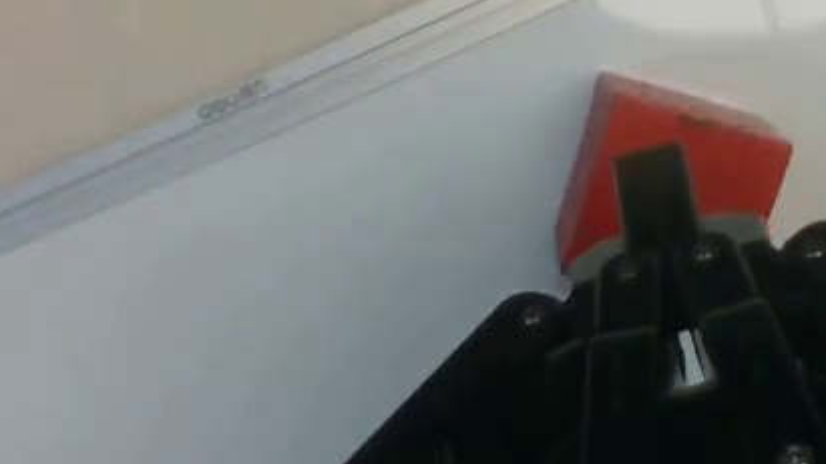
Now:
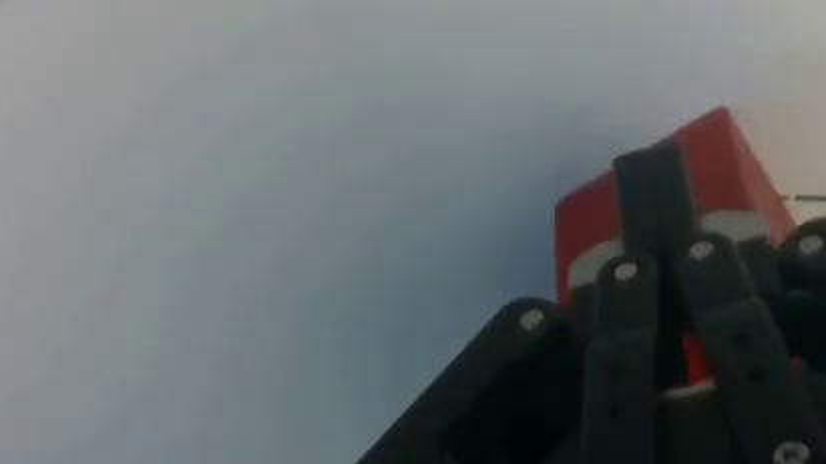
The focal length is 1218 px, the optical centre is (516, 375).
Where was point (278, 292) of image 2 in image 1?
out of view
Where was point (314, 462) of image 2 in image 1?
out of view
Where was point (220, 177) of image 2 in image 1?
[2, 453]
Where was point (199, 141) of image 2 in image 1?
out of view
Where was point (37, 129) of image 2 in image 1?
out of view
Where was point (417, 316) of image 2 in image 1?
out of view
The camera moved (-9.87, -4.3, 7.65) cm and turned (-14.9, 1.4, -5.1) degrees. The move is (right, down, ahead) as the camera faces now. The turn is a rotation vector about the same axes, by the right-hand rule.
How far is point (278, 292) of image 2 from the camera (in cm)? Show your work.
Match in image 1: out of view, so can't triangulate
Depth ≈ 33.1 cm
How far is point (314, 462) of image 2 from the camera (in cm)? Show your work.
Match in image 1: out of view, so can't triangulate
Depth ≈ 37.1 cm
